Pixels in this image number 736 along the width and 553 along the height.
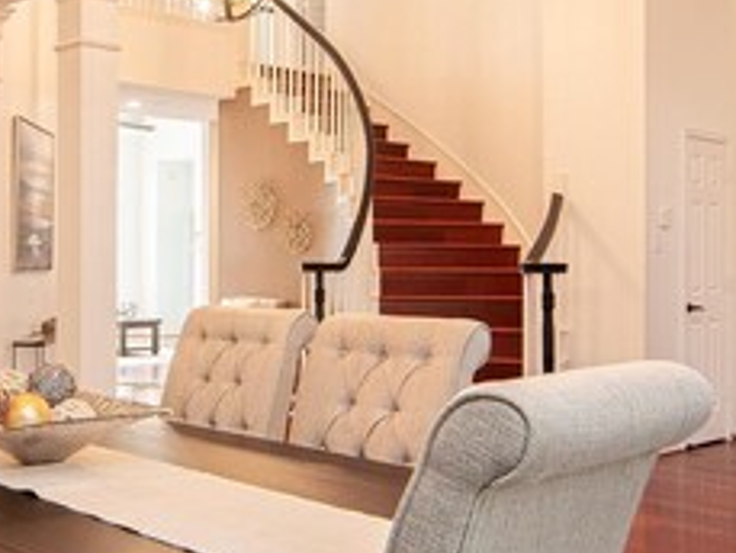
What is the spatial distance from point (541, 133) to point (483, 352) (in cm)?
517

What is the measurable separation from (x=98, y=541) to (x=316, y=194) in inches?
275

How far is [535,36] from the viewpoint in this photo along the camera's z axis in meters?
7.60

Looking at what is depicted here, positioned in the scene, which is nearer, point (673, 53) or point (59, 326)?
point (59, 326)

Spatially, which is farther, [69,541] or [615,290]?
[615,290]

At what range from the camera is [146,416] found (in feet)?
7.57

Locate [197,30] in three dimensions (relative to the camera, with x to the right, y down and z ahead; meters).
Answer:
(-1.34, -1.91, 8.12)

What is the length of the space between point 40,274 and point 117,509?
18.8 ft

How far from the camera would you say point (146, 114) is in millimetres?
8984

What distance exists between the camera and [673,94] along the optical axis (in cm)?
673

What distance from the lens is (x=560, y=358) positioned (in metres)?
6.63

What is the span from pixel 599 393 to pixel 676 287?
5727 mm

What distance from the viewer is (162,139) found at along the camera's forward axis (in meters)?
12.7

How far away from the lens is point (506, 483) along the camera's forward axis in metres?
1.11

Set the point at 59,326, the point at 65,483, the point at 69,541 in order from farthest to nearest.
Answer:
the point at 59,326 → the point at 65,483 → the point at 69,541

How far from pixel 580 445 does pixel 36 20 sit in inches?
261

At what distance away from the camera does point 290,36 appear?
8133 mm

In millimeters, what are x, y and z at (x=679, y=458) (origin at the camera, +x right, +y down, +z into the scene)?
(1724, 1029, 6357)

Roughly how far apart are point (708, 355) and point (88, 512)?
19.1 ft

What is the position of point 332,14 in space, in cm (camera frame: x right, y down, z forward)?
(-34, -226, 920)

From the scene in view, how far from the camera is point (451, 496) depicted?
1107mm

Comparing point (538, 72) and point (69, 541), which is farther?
point (538, 72)

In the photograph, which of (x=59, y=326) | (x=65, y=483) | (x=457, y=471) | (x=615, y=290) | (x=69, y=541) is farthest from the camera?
(x=615, y=290)
